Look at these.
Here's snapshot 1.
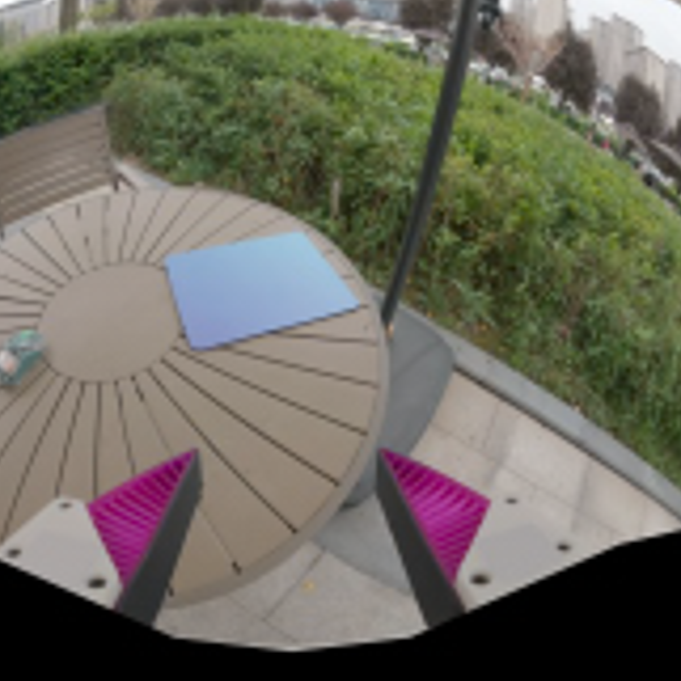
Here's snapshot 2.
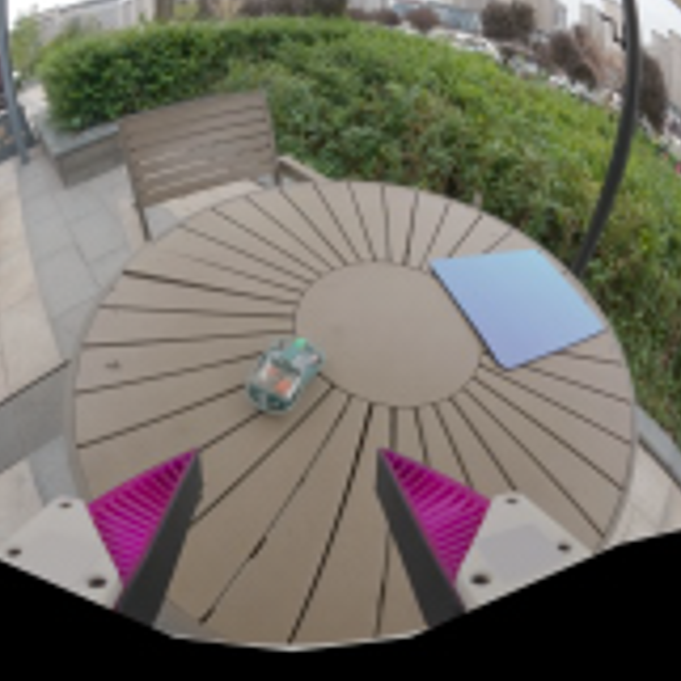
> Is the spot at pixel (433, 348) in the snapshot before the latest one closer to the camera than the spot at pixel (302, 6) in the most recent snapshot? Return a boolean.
True
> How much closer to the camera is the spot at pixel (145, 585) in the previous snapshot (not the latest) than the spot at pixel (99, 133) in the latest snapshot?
82.4 inches
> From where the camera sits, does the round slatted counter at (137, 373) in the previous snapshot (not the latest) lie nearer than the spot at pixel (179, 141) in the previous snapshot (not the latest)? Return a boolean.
True
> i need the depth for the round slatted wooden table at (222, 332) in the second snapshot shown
16.8 inches
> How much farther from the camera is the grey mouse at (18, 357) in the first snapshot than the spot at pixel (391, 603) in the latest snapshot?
3.5 inches
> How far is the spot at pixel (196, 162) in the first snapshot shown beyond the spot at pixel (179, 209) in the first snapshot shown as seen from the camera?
56.8 inches
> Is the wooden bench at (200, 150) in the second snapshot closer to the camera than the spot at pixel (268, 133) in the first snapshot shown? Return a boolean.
True
